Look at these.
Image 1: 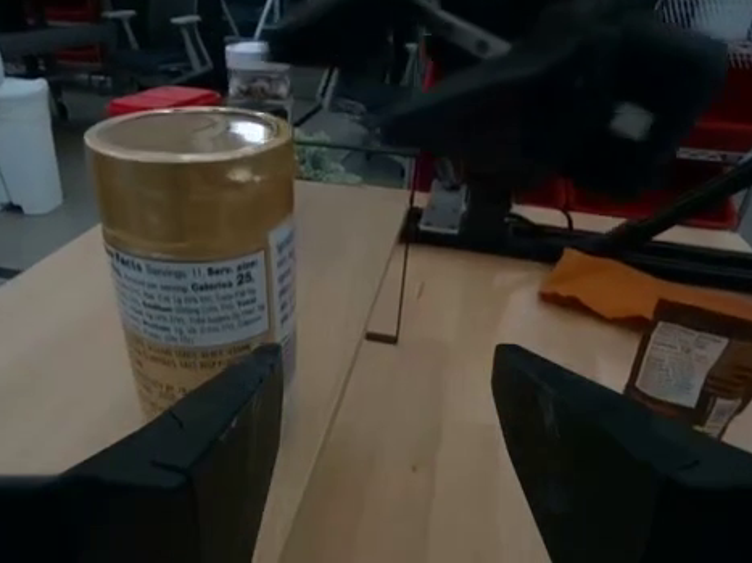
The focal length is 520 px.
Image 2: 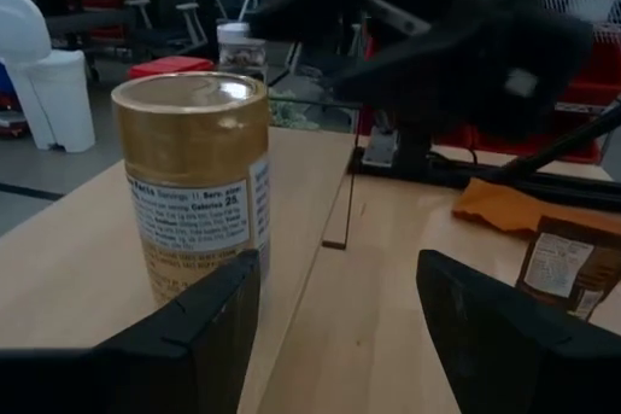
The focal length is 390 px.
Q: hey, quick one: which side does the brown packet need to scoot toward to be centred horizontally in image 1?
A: left
